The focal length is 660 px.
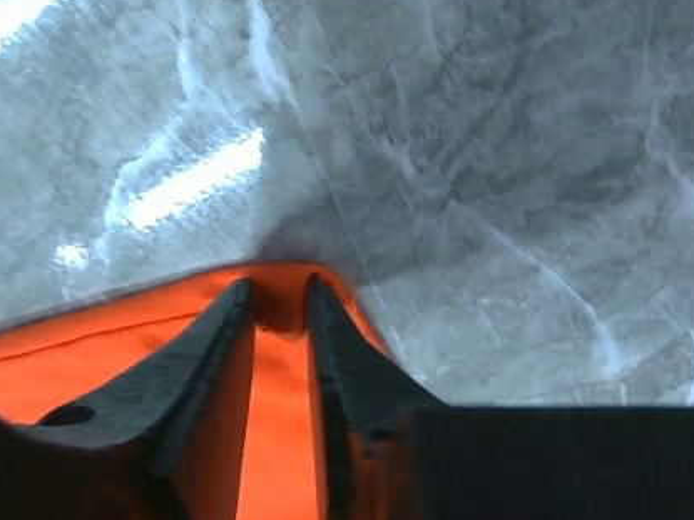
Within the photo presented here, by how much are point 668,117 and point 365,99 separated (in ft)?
0.180

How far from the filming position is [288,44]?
118 mm

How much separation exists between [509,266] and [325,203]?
0.139ft

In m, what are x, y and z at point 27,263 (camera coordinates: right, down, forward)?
(-0.080, 0.001, 0.159)

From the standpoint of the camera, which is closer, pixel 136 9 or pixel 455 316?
pixel 136 9

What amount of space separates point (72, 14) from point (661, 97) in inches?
4.28

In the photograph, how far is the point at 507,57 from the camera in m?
0.116

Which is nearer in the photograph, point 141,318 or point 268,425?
point 141,318

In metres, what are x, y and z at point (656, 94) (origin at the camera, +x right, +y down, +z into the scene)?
(0.055, -0.030, 0.118)

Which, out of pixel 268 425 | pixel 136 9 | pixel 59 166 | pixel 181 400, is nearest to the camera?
pixel 181 400

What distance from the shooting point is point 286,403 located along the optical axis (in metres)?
0.180

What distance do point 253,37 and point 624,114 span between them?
69 mm

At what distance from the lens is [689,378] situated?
0.535 ft

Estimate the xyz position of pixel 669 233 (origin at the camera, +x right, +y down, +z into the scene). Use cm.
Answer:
(6.5, -0.6, 13.7)

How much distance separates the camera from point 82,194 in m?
0.144

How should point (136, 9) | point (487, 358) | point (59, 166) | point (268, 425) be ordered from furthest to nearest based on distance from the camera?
point (268, 425), point (487, 358), point (59, 166), point (136, 9)

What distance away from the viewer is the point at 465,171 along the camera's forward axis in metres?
0.132

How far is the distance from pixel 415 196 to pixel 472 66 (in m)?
0.030

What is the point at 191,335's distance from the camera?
110mm

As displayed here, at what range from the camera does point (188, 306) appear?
0.531ft

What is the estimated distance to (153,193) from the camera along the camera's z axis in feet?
0.465

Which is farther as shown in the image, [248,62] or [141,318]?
[141,318]

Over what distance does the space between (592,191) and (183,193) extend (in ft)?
0.277
